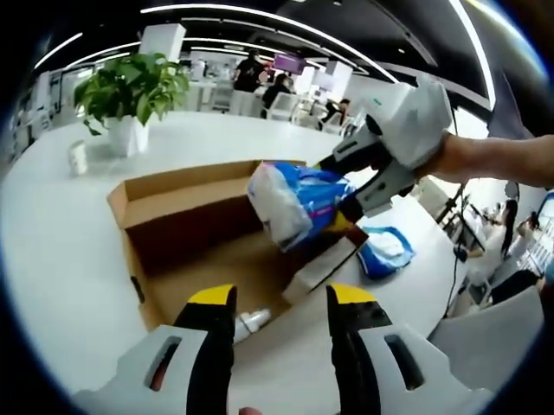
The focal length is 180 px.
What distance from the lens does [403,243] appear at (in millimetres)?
359

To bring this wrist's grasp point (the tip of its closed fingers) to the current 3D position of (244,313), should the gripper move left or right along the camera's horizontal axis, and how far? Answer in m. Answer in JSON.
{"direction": "left", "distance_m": 0.042}

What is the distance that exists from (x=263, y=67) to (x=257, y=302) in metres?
2.99

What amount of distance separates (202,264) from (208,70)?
20.383 ft

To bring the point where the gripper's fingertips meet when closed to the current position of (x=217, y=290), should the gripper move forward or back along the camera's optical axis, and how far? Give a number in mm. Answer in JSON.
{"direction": "back", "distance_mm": 31}

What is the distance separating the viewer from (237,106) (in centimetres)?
251.2

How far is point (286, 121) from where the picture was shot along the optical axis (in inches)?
107.04

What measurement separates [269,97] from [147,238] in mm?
2776

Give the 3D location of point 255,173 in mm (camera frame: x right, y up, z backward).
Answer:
(-30, 37, -200)

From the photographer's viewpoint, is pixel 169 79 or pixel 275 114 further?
pixel 275 114

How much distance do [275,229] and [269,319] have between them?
0.381 feet

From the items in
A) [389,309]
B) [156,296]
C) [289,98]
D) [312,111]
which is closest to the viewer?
[156,296]

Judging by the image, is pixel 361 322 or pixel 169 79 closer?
pixel 361 322

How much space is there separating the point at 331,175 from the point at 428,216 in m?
0.74

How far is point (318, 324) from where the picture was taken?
21.6 cm

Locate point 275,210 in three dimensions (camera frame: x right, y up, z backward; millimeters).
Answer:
(-7, -3, -177)

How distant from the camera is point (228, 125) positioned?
761 mm

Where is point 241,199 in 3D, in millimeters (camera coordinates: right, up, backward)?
(-58, 10, -248)

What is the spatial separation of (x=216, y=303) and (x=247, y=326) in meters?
0.12

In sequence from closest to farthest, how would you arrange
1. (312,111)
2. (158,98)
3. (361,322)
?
(361,322), (158,98), (312,111)

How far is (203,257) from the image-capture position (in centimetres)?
24.7

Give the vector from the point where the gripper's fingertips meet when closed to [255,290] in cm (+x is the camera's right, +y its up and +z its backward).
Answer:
(-3.5, -6.5, -10.7)

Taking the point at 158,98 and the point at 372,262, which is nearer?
the point at 372,262

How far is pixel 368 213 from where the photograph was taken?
0.18 m

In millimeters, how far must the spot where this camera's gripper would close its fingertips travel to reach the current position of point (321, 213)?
75

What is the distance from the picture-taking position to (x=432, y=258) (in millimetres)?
407

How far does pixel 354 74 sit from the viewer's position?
16.378 feet
